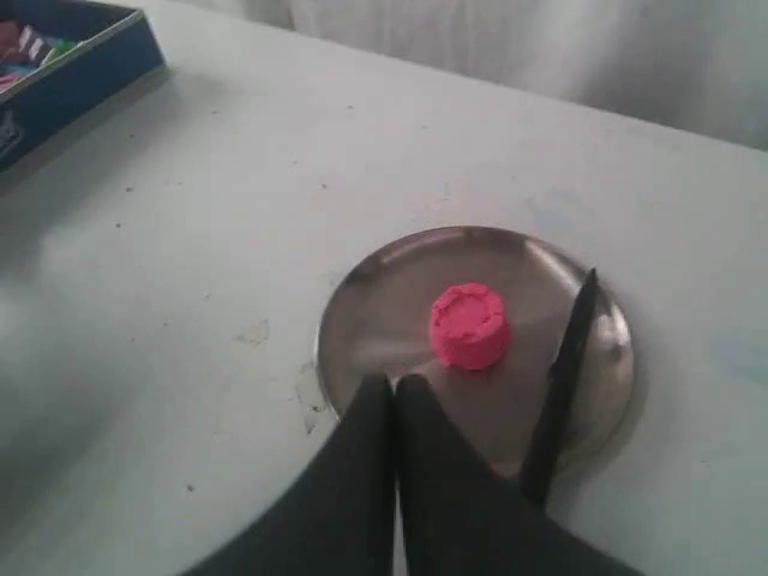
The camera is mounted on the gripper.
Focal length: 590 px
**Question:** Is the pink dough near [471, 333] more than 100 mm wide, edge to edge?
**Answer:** no

